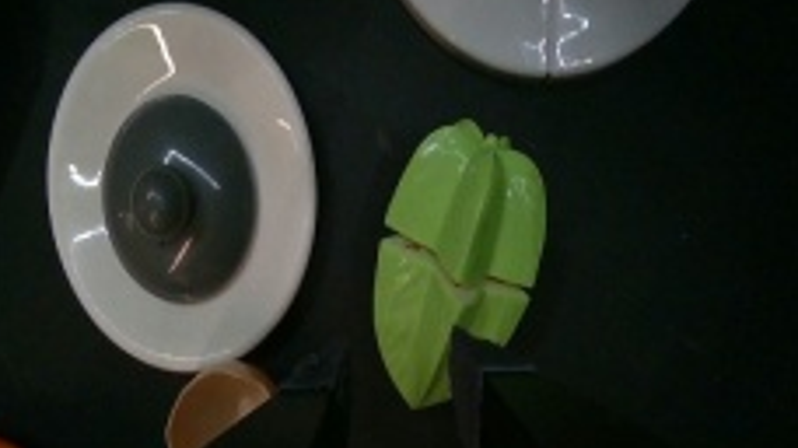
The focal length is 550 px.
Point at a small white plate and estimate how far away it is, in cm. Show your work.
Pixel: (162, 50)
Opposite edges: (50, 187), (313, 187)
Size in pixels = 313 - 50 = 263 px
Real size ~ 10.2 cm
Depth = focal length * real size / size in pixels = 550 * 10.2 / 263 = 21.3 cm
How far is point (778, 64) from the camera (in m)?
0.20
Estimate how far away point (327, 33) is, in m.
0.21
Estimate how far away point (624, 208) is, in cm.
20.7
